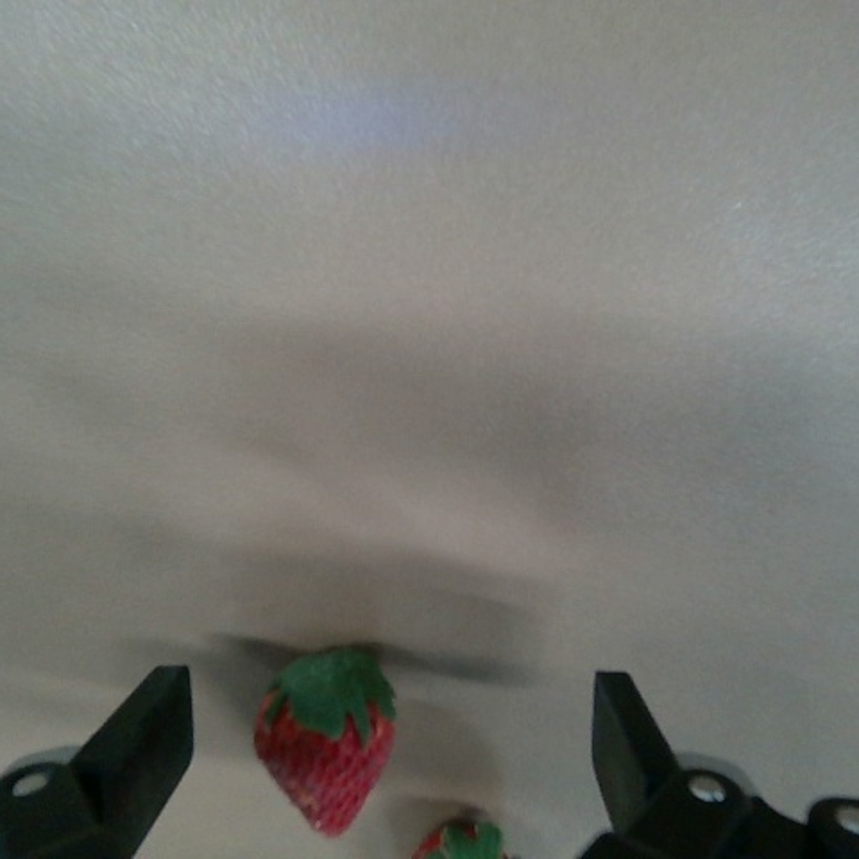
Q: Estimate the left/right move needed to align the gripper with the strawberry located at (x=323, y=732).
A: 1.4 centimetres to the left
